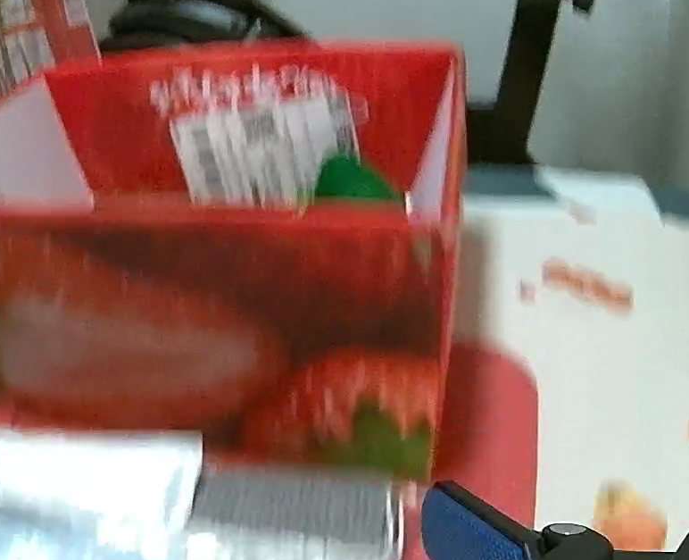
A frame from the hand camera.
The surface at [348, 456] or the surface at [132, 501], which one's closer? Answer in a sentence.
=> It looks like the surface at [132, 501] is nearer.
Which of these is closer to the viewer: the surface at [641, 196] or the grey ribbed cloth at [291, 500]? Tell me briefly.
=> Should be the grey ribbed cloth at [291, 500].
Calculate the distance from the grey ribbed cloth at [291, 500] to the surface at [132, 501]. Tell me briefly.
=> Close to 6.1 cm.
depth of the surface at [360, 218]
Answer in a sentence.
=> The camera is 21.7 cm from the surface at [360, 218].
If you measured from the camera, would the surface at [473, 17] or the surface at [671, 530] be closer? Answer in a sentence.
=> The surface at [671, 530] sits closer.
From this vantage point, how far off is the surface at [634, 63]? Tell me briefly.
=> About 110.5 cm.
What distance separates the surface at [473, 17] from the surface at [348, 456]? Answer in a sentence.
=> It comes to 103.8 cm.
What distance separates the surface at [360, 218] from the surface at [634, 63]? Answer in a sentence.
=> I'd say 110.7 cm.
